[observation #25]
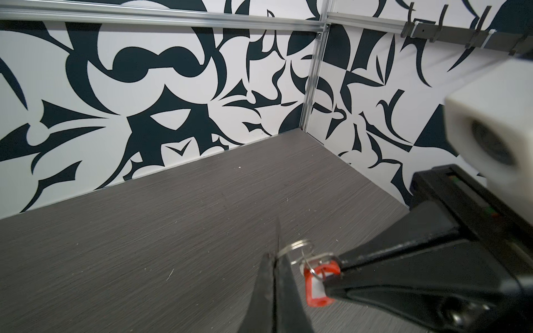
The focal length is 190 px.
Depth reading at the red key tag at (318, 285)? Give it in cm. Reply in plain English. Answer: In camera coordinates, the red key tag at (318, 285) has a depth of 11.5 centimeters.
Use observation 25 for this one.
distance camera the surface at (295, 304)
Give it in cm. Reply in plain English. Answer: From the lens, the surface at (295, 304) is about 6.2 centimeters away.
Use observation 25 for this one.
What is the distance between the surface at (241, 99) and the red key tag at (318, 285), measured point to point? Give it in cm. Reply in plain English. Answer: A straight line from the surface at (241, 99) to the red key tag at (318, 285) would be 68.4 centimeters long.
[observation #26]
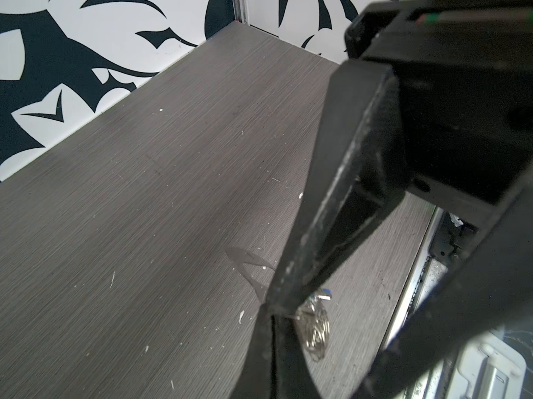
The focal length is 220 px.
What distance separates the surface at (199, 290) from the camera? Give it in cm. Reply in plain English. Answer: The surface at (199, 290) is at a depth of 35.3 centimeters.
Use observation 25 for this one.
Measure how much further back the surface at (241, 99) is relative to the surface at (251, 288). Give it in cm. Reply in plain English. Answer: The extra depth of the surface at (241, 99) over the surface at (251, 288) is 32.3 centimeters.
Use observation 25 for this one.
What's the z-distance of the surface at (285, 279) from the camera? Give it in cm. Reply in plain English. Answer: The range from the camera to the surface at (285, 279) is 7.4 centimeters.
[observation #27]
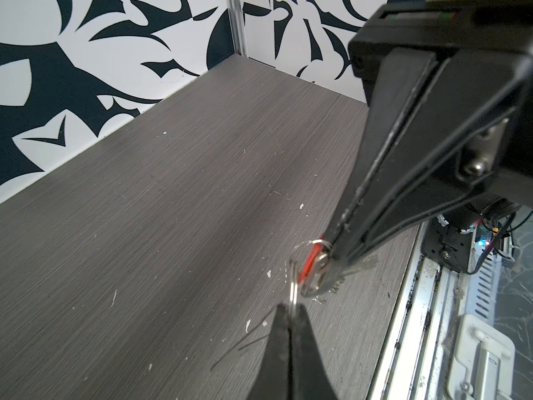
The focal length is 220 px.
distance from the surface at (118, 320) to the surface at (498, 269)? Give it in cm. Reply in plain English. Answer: The estimated distance from the surface at (498, 269) to the surface at (118, 320) is 60.8 centimeters.
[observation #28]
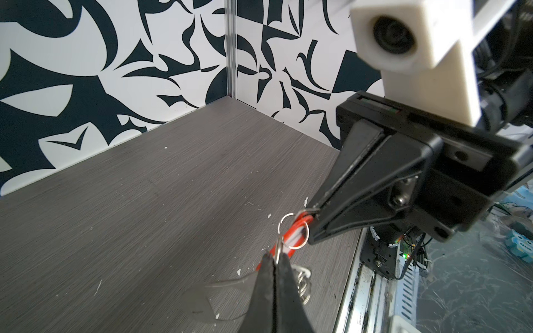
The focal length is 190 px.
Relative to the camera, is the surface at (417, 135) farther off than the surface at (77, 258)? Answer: No
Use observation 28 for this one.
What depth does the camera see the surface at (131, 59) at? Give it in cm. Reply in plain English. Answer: The camera is separated from the surface at (131, 59) by 54.2 centimeters.
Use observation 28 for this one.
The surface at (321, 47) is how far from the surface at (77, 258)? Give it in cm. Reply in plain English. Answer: In the real scene, the surface at (77, 258) and the surface at (321, 47) are separated by 79.8 centimeters, point to point.
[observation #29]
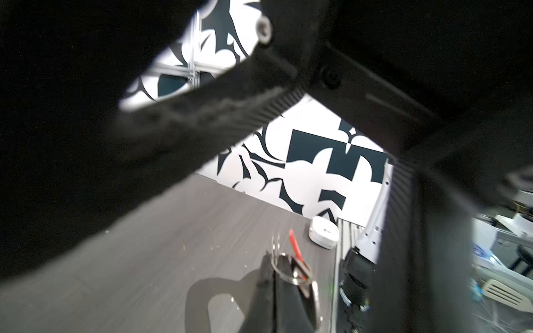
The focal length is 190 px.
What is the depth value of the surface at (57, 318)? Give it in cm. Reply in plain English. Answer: From the viewpoint of this photo, the surface at (57, 318) is 33.0 centimeters away.
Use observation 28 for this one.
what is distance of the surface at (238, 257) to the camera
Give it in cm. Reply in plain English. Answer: The distance between the camera and the surface at (238, 257) comes out to 39.0 centimeters.
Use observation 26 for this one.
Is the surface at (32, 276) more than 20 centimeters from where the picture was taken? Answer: Yes
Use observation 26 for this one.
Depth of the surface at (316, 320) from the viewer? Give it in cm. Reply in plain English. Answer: Looking through the camera, the surface at (316, 320) is about 29.1 centimeters away.
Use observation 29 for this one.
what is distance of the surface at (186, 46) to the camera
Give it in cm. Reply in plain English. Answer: From the look of it, the surface at (186, 46) is 75.7 centimeters from the camera.
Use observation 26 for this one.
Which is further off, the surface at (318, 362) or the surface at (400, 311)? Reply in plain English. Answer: Seen from the camera, of the surface at (318, 362) and the surface at (400, 311) the further one is the surface at (400, 311).
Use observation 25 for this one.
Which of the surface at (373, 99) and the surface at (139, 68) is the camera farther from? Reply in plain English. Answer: From the camera's viewpoint, the farther of the surface at (373, 99) and the surface at (139, 68) is the surface at (373, 99).
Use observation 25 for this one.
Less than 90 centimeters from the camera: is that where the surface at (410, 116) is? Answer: Yes
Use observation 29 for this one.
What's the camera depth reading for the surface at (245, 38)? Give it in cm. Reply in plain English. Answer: From where the picture was taken, the surface at (245, 38) is about 71.3 centimeters away.
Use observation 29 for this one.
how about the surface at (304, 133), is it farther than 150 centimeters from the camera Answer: No
